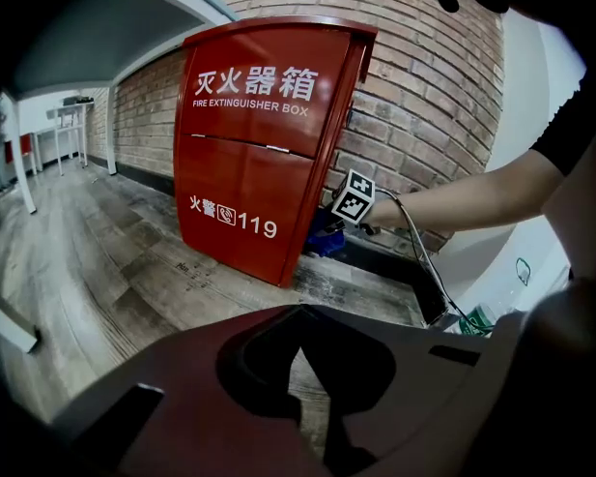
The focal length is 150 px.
Operator: Pixel [213, 194] is it farther from camera than pixel [215, 269]?
Robot: no
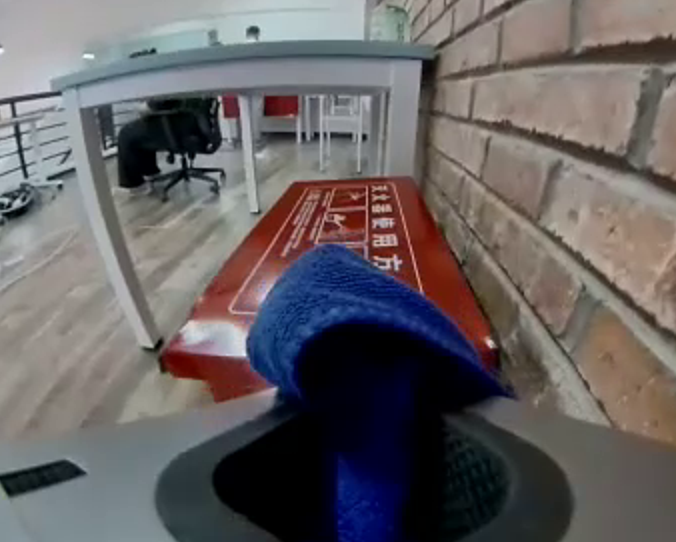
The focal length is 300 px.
Operator: The box at [347, 235] is it farther from camera than pixel [241, 175]?
Robot: no
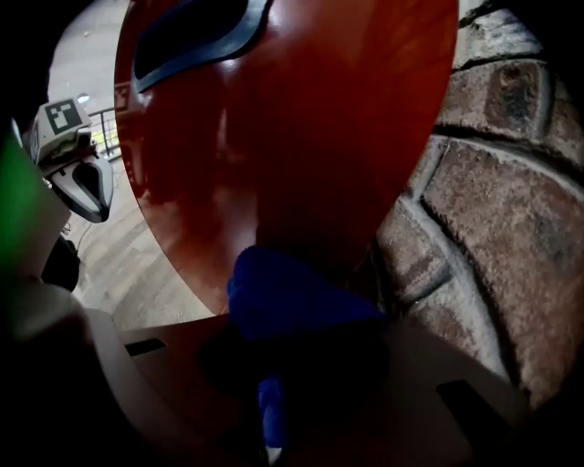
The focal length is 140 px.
Operator: Pixel [203, 338] is it farther from camera than pixel [196, 316]?
Robot: no
